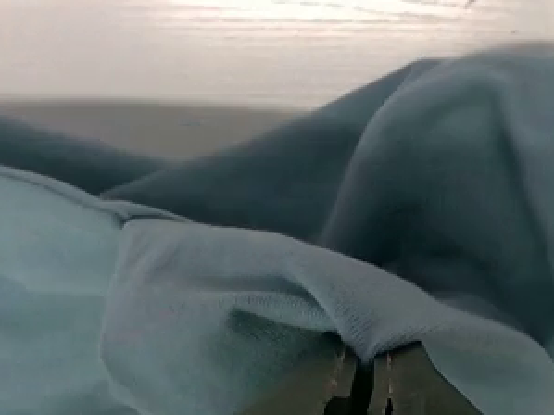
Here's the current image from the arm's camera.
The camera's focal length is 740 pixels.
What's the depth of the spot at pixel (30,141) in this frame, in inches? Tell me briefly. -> The spot at pixel (30,141) lies at roughly 13.1 inches from the camera.
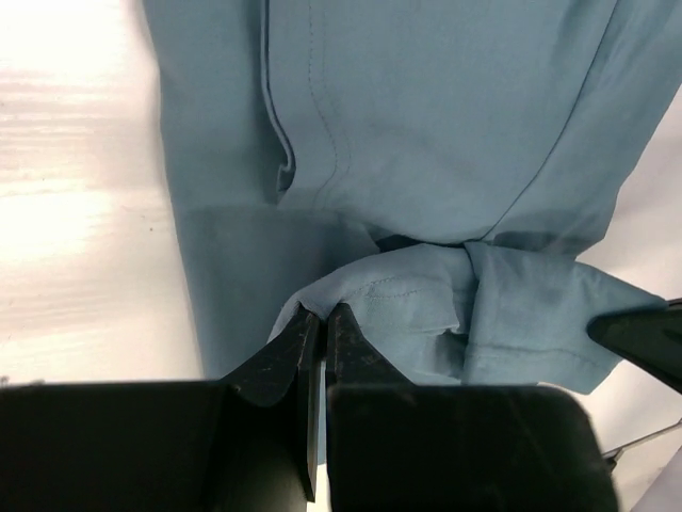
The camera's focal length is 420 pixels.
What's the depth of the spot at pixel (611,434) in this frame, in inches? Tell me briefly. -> The spot at pixel (611,434) lies at roughly 21.8 inches from the camera.
